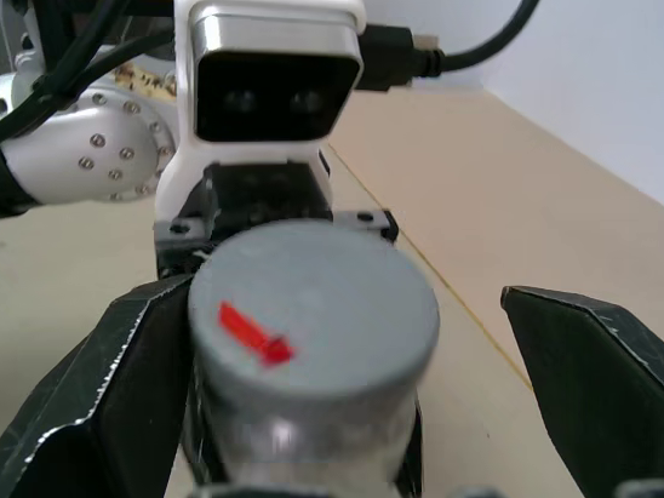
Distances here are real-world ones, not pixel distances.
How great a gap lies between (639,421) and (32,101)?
16.1 cm

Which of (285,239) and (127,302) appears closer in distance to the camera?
(127,302)

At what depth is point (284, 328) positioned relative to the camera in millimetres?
81

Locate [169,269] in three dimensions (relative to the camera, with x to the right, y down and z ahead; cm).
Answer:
(-4.6, 0.6, 13.3)

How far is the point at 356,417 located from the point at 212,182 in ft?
0.295

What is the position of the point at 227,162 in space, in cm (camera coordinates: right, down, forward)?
(-3.3, -2.7, 15.0)

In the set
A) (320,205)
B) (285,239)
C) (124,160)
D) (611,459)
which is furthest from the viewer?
(124,160)

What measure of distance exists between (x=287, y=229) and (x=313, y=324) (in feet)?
0.095

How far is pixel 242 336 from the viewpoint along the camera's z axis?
0.079 m

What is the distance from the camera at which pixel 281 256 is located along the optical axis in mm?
96

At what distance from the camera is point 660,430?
2.41 inches

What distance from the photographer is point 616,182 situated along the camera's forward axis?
691 millimetres

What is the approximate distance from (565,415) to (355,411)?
0.119 ft

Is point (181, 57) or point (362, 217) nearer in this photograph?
point (181, 57)

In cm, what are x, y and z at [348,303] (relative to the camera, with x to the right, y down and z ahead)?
(0.3, 1.0, 8.8)

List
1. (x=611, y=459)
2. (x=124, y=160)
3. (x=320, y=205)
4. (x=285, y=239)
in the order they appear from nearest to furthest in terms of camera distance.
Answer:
(x=611, y=459), (x=285, y=239), (x=320, y=205), (x=124, y=160)

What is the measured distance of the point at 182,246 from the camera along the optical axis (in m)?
0.130

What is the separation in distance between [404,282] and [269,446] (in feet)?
0.128

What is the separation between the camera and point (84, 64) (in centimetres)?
12.7

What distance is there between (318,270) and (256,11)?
61 mm

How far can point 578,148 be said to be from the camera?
2.441ft

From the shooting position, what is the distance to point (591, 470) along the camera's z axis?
7.5 cm

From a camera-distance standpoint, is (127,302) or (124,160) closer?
(127,302)
